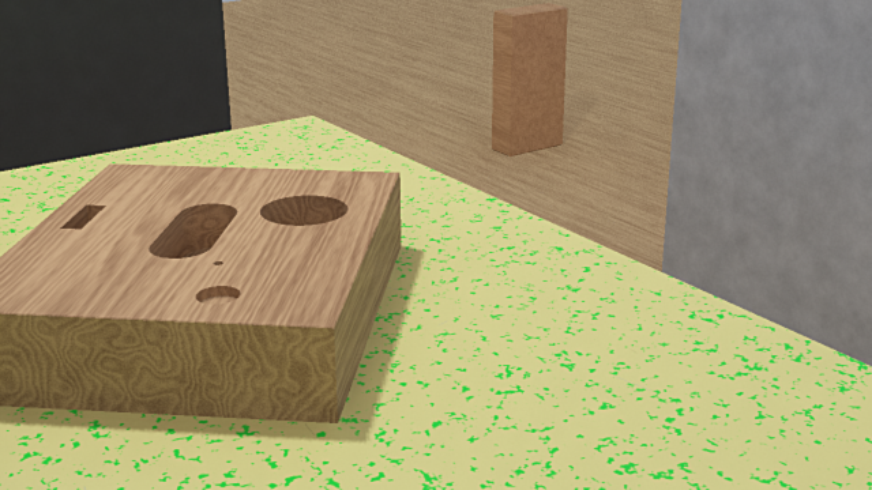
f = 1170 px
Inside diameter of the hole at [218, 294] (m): 0.021
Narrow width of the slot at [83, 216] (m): 0.012
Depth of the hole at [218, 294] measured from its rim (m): 0.005
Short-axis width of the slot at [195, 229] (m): 0.032
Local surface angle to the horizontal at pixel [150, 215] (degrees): 0
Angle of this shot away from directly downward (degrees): 68
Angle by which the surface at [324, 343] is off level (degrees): 90
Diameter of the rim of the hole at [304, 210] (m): 0.049
